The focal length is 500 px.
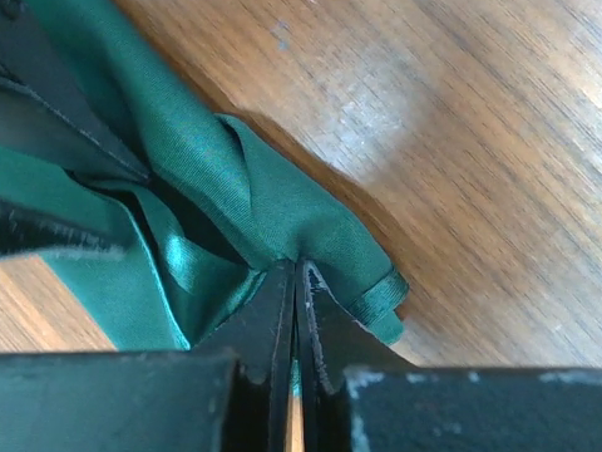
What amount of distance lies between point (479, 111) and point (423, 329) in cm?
6.9

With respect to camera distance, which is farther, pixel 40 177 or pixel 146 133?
pixel 40 177

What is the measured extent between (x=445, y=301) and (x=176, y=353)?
126 mm

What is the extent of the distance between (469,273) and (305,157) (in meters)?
0.058

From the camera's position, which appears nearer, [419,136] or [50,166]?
[419,136]

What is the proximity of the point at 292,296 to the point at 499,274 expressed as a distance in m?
0.064

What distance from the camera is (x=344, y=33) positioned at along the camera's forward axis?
0.427 feet

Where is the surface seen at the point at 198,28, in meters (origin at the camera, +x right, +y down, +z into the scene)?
(-0.031, -0.060, 0.146)

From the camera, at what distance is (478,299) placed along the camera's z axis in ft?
0.472

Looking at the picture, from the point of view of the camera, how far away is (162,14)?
0.149 metres

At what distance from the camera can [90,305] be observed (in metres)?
0.187

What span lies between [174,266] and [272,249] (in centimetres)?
3.4

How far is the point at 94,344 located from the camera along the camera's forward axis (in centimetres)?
22.4

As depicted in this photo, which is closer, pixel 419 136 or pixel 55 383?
pixel 55 383

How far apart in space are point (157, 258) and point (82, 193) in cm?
3.7

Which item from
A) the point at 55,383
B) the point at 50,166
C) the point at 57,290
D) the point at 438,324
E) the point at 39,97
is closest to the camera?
the point at 55,383

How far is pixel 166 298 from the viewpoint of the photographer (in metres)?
0.167

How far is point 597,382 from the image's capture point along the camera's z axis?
33 mm

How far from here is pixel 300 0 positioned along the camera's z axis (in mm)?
131

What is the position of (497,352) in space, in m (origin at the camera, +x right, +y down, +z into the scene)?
(0.059, 0.038, 0.148)

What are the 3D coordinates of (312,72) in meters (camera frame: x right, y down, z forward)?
(0.003, -0.043, 0.138)

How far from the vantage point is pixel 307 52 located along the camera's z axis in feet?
0.446

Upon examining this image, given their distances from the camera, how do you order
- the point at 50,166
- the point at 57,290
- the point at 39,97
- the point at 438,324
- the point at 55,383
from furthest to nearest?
the point at 57,290
the point at 50,166
the point at 438,324
the point at 39,97
the point at 55,383
